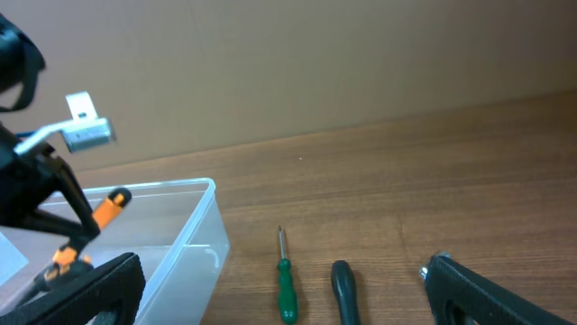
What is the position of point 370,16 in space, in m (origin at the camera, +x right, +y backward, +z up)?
(0.151, -0.515, 0.256)

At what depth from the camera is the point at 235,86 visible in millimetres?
598

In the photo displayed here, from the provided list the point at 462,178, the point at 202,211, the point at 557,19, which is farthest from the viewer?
the point at 557,19

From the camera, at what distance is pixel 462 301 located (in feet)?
0.25

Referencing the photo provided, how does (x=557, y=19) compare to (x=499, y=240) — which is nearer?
(x=499, y=240)

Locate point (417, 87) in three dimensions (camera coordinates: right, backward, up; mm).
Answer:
(259, -572, 146)

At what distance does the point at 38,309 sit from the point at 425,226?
1.166ft

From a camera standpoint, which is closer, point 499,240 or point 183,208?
point 499,240

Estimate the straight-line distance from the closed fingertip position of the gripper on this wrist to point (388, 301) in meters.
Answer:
0.22

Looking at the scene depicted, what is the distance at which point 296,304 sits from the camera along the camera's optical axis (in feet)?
0.90

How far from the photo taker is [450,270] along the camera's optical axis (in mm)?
82

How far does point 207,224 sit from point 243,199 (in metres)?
0.17

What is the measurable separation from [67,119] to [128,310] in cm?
75.1

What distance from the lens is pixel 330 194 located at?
0.43 metres

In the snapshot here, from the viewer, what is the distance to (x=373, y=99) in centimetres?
59.2

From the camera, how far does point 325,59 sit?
21.96 inches

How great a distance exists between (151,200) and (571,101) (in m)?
0.71

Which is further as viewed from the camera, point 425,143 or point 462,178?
point 425,143

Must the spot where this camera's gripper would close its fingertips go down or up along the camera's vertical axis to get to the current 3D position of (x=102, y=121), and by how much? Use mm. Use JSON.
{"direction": "up", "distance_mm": 73}

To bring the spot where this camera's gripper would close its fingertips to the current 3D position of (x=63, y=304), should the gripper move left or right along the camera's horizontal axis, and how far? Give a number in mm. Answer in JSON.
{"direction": "left", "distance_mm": 47}

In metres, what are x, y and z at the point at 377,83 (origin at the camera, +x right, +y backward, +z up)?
(0.180, -0.574, 0.153)

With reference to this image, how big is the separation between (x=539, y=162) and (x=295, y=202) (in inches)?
13.41

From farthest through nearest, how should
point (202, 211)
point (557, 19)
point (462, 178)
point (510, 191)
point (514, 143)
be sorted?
point (557, 19) → point (514, 143) → point (462, 178) → point (510, 191) → point (202, 211)

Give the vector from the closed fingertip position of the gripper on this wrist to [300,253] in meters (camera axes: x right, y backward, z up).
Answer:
(0.018, -0.249, -0.073)

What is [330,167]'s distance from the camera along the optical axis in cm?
49.7

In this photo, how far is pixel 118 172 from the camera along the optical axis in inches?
26.44

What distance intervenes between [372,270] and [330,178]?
186 millimetres
